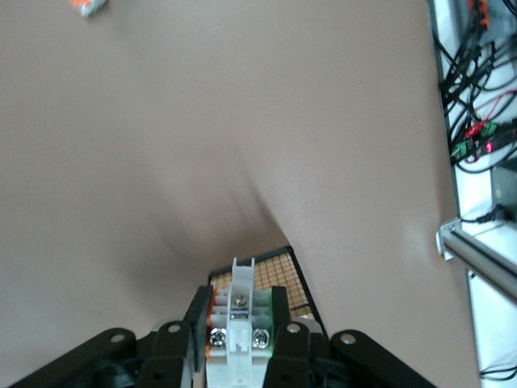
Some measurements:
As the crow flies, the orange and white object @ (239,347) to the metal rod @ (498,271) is 50.9 cm.
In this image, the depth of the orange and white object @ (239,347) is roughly 13.3 cm.
